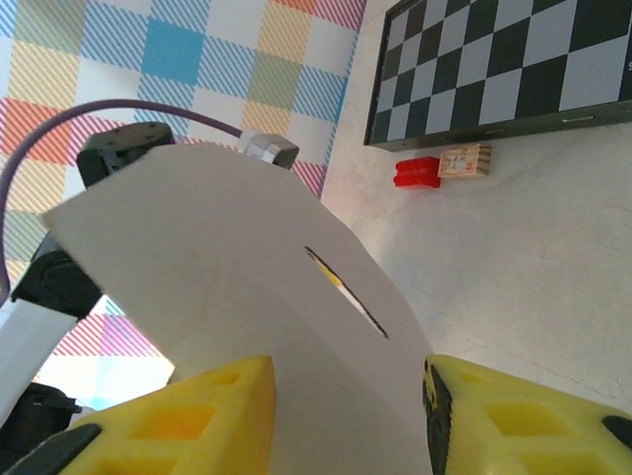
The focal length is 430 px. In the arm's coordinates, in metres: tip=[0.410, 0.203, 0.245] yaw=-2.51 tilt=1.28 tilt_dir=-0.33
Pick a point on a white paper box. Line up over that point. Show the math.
White paper box: at (196, 236)
Going straight down, the gripper lands: right of the image
Gap right in the image: about -0.011 m
Gap up in the image: about 0.030 m
Image right, in the arm's axes = (cos(yaw), sin(yaw)) = (cos(-2.51), sin(-2.51)) = (-0.807, -0.590)
Image up, in the arm's axes = (-sin(yaw), cos(yaw)) = (0.590, -0.807)
Move = gap right * image right + gap up * image up = -0.011 * (-0.807, -0.590) + 0.030 * (0.590, -0.807) = (0.027, -0.018) m
Goal = tip + move = (0.410, 0.203) + (0.027, -0.018) = (0.437, 0.185) m
Length of the move = sqrt(0.027^2 + (-0.018)^2) = 0.032 m
Lined up already (within 0.02 m)? 0.032 >= 0.02, so no
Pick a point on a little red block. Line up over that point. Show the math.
Little red block: at (416, 172)
Going straight down, the gripper lands: right of the image
Gap right in the image: about -0.233 m
Gap up in the image: about 0.240 m
Image right, in the arm's axes = (cos(yaw), sin(yaw)) = (cos(-2.51), sin(-2.51)) = (-0.807, -0.590)
Image up, in the arm's axes = (-sin(yaw), cos(yaw)) = (0.590, -0.807)
Move = gap right * image right + gap up * image up = -0.233 * (-0.807, -0.590) + 0.240 * (0.590, -0.807) = (0.330, -0.056) m
Goal = tip + move = (0.410, 0.203) + (0.330, -0.056) = (0.740, 0.147) m
Length of the move = sqrt(0.330^2 + (-0.056)^2) = 0.335 m
Lined up already (within 0.02 m)? 0.335 >= 0.02, so no
